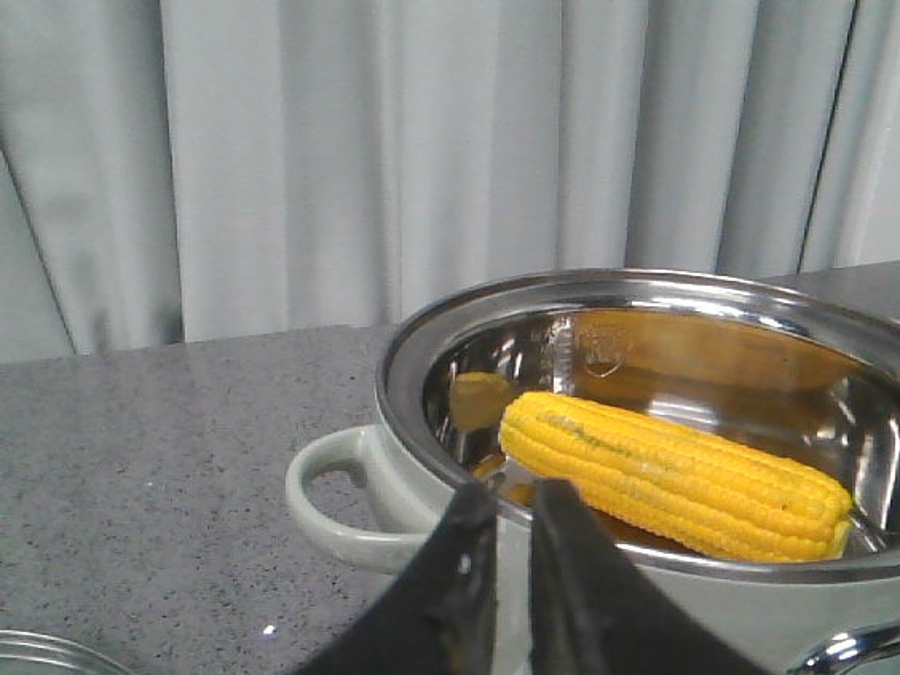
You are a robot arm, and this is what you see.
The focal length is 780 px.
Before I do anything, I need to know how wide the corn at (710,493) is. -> 1.8 inches.
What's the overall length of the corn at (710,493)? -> 6.1 inches.
